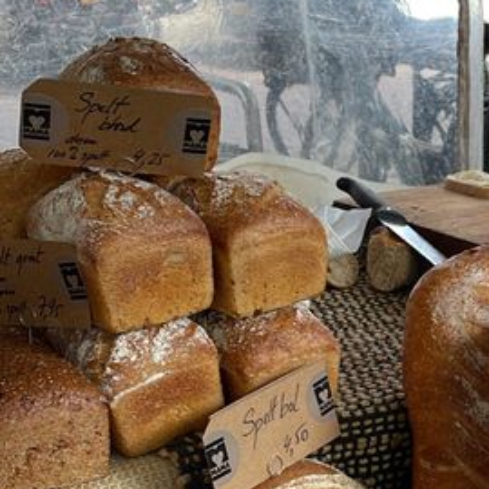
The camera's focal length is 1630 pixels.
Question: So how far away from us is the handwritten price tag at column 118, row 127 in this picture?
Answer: 118 cm

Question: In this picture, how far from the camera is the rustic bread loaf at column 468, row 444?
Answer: 124 cm

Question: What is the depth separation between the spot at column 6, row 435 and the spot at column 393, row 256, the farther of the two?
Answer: 41 cm

